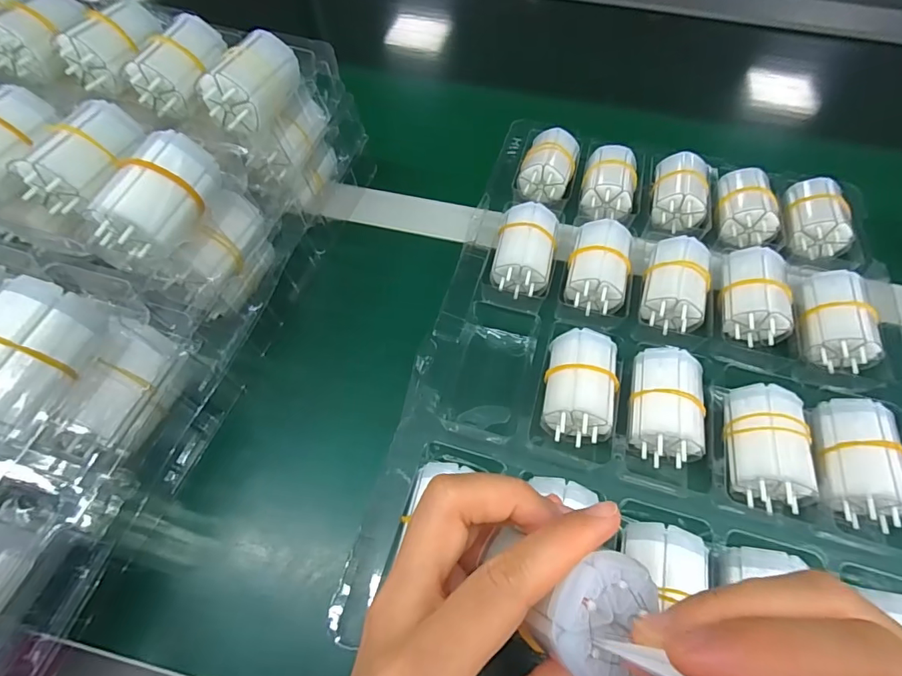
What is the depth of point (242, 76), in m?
0.265
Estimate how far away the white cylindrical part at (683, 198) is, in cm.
36.6
